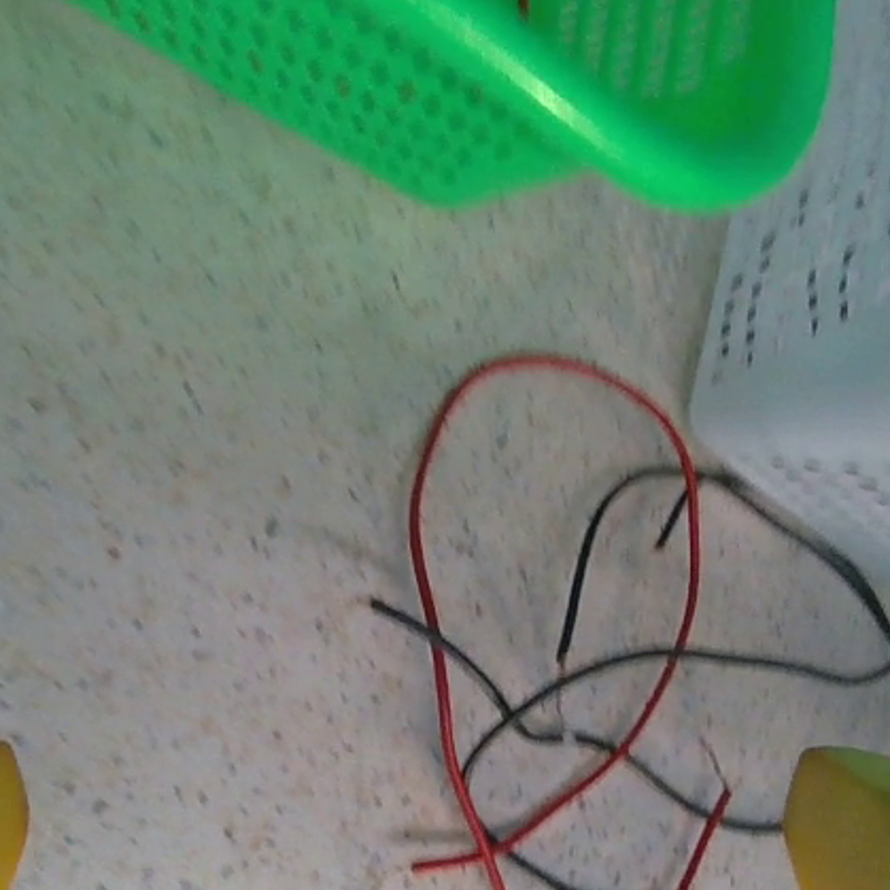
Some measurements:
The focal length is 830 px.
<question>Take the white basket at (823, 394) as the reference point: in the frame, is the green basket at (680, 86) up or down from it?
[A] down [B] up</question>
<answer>B</answer>
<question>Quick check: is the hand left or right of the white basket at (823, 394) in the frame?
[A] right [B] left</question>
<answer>B</answer>
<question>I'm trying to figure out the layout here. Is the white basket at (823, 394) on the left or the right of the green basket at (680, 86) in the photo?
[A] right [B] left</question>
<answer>A</answer>
